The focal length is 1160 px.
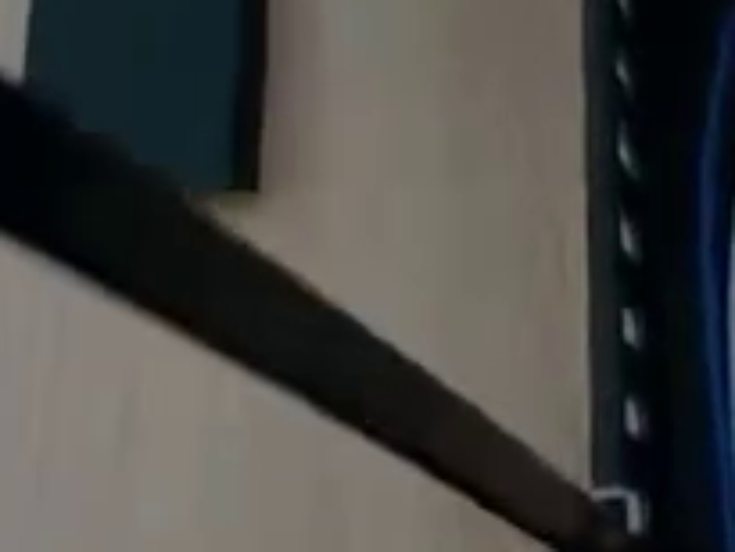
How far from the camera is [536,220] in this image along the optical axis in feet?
0.674

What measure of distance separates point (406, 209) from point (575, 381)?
1.87 inches

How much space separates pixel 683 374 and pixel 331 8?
4.50 inches

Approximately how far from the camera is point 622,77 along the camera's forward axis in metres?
0.175

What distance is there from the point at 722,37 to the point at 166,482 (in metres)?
0.128

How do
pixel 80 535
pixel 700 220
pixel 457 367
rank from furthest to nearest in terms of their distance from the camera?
pixel 80 535
pixel 457 367
pixel 700 220

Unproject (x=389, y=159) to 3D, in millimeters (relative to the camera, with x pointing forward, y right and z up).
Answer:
(223, 5, 21)

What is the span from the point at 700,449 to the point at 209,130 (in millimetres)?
120

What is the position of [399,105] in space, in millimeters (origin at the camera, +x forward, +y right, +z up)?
(225, 7, 32)

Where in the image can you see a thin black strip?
[19, 181]

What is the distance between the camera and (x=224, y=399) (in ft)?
0.736

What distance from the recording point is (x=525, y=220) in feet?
0.677

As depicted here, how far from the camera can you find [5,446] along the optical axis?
0.798ft

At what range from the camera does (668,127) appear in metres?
0.174

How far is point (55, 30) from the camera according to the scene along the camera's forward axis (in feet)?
0.849

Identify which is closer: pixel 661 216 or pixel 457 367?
pixel 661 216

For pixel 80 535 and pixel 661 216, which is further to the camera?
pixel 80 535

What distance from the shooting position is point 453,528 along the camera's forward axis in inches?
7.73
